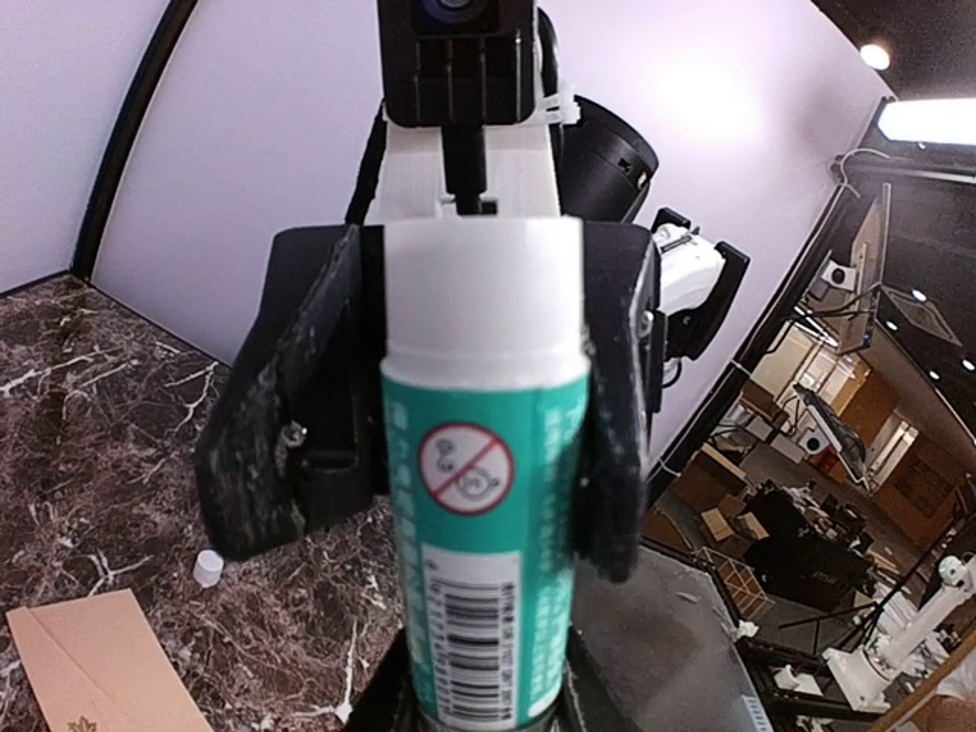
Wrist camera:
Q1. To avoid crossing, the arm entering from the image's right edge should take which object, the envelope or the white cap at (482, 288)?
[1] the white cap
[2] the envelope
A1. 1

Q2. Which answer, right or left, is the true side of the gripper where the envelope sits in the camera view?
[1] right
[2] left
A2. 2

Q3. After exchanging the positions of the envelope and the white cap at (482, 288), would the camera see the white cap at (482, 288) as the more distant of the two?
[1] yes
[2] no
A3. 1

